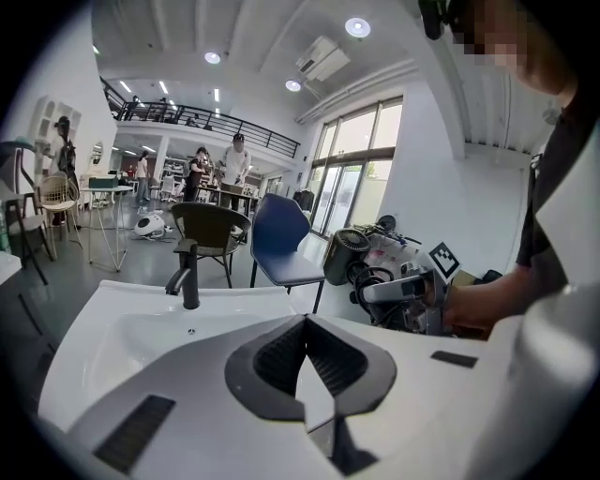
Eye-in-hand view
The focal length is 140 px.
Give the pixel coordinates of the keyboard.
keyboard not visible
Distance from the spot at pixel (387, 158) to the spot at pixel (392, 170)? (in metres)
0.61
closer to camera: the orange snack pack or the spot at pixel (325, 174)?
no orange snack pack in view
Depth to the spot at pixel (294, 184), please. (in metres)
5.54
